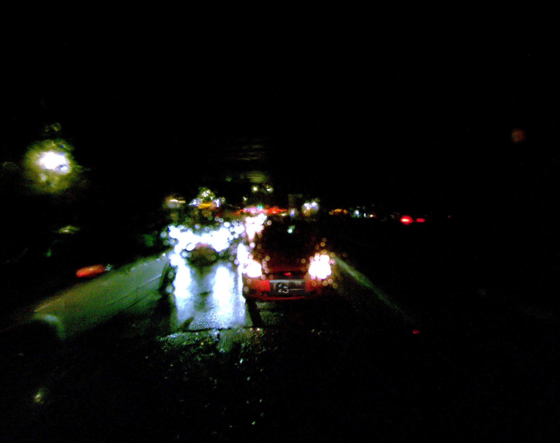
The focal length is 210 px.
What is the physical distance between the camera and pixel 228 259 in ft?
28.1

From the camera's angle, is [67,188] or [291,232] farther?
[67,188]

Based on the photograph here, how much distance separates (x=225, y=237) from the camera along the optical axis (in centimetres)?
867

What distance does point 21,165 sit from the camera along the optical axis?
9.99 meters

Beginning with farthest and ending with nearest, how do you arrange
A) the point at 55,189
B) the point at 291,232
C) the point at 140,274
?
1. the point at 55,189
2. the point at 291,232
3. the point at 140,274

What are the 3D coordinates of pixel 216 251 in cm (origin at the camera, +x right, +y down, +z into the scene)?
(-246, 114, 841)

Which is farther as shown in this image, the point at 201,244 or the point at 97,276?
the point at 201,244

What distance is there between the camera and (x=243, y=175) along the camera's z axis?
18456 millimetres

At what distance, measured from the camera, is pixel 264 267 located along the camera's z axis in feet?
12.1

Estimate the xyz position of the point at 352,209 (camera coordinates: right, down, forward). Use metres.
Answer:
(21.87, -3.57, 63.23)

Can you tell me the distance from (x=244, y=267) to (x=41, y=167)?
1332cm

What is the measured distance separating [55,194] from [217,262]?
1029 centimetres

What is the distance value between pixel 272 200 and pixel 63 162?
2315 inches

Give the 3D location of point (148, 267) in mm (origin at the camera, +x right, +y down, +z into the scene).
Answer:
(-2306, 798, 3834)

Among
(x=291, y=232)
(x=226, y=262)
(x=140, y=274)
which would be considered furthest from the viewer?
(x=226, y=262)

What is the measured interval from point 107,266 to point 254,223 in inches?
1269

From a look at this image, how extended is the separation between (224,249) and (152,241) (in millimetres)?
4261

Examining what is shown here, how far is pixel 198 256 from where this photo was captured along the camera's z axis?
27.0ft

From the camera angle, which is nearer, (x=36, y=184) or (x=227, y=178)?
(x=36, y=184)

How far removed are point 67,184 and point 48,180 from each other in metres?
1.00

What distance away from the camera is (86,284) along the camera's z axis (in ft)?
8.20

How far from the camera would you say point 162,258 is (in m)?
4.29

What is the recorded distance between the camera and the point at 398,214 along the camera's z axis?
45546mm
